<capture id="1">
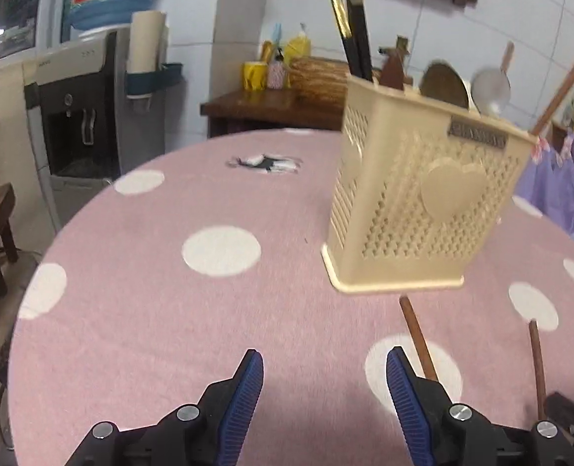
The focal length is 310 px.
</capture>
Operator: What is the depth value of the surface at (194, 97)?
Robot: About 85.5 cm.
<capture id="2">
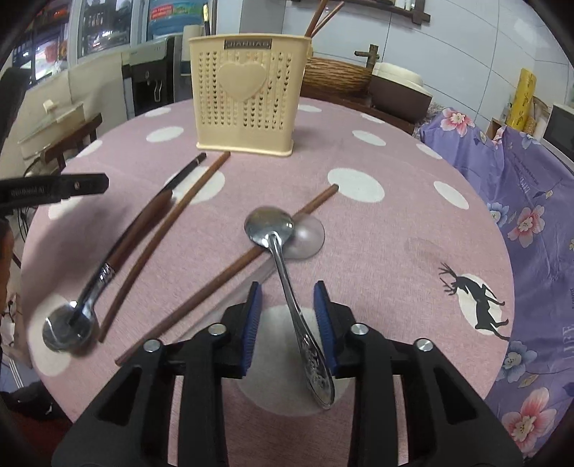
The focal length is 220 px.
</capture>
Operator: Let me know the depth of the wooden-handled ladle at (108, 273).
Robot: 11.9 cm from the camera.
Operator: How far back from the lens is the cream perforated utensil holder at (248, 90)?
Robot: 21.0 cm or so.
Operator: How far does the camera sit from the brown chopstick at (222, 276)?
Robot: It's about 14.1 cm away.
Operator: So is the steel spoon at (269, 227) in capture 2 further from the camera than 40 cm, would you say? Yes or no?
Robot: no
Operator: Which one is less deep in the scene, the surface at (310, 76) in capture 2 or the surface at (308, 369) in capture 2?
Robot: It's the surface at (308, 369) in capture 2.
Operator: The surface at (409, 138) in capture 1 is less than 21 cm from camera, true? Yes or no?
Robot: yes
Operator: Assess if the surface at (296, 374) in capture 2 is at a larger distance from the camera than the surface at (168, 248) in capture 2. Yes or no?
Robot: no
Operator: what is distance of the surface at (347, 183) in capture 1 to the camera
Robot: I'd estimate 20.8 cm.
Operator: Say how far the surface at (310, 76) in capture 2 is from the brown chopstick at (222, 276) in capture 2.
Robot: It comes to 84.9 cm.
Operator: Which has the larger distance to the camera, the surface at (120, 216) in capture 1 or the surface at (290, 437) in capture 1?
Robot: The surface at (120, 216) in capture 1 is the farther one.
